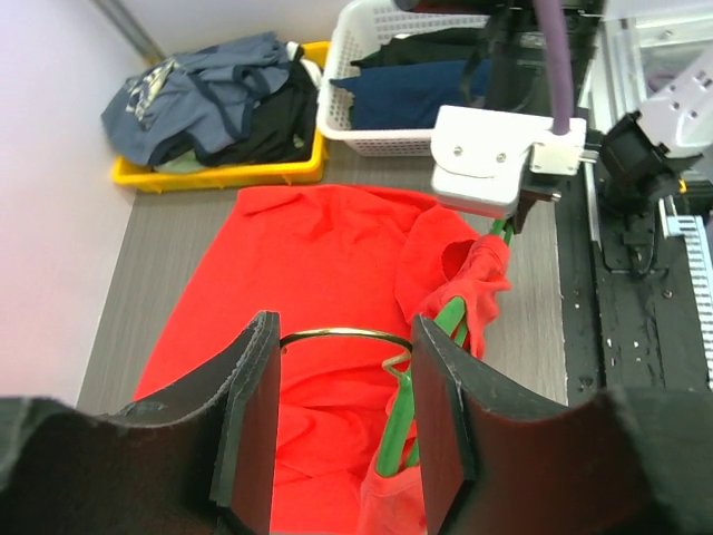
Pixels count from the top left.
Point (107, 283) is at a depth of 0.731 m.
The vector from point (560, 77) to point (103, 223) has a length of 0.753 m.
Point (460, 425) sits 0.078 m from the camera.
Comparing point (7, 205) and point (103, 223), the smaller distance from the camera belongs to point (7, 205).
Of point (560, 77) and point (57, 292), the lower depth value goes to point (560, 77).
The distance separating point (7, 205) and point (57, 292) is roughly 0.139 m.
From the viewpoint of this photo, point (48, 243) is 0.630 m away.
